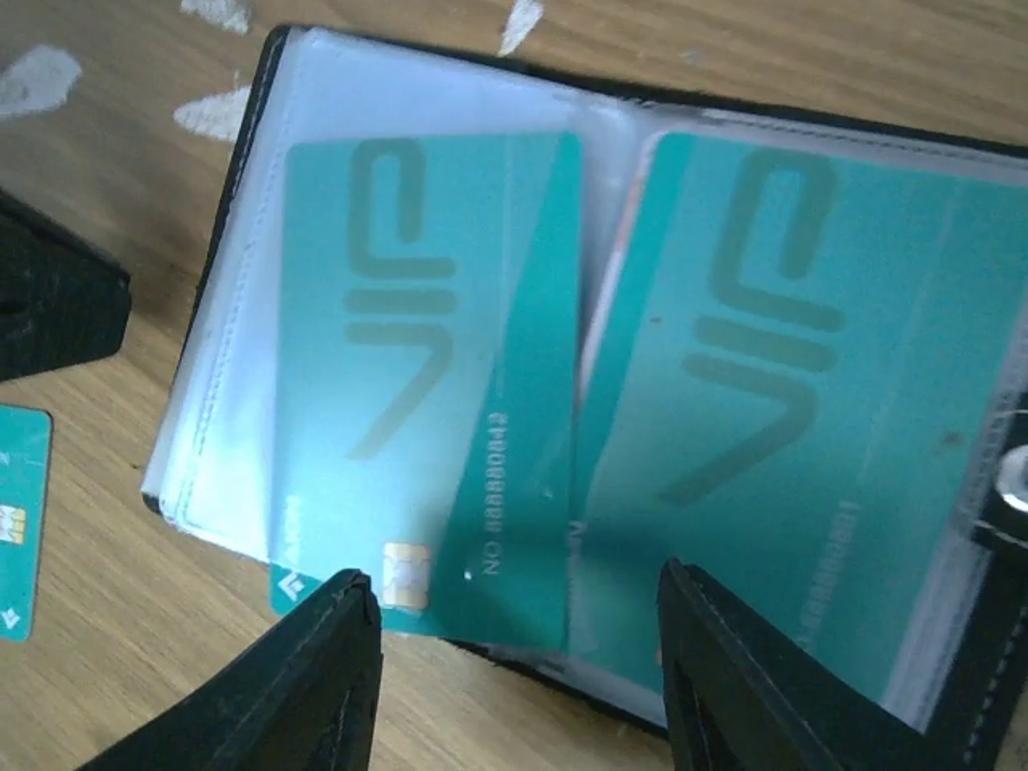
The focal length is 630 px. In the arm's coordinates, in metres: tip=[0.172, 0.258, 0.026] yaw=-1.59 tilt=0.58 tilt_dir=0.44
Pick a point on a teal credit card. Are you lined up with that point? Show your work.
Teal credit card: at (26, 429)
Where the gripper would land: (531, 592)
Error right in the image: about -0.125 m
Error up in the image: about 0.027 m
Image right, in the arm's axes = (cos(yaw), sin(yaw)) = (cos(-1.59), sin(-1.59)) = (-0.019, -1.000)
Image up, in the arm's axes = (-sin(yaw), cos(yaw)) = (1.000, -0.019)
Move = error right * image right + error up * image up = -0.125 * (-0.019, -1.000) + 0.027 * (1.000, -0.019) = (0.029, 0.124) m
Target = tip + move = (0.172, 0.258) + (0.029, 0.124) = (0.201, 0.382) m
Distance to move = sqrt(0.029^2 + 0.124^2) = 0.127 m
Lined up (within 0.02 m)? 0.127 >= 0.02, so no
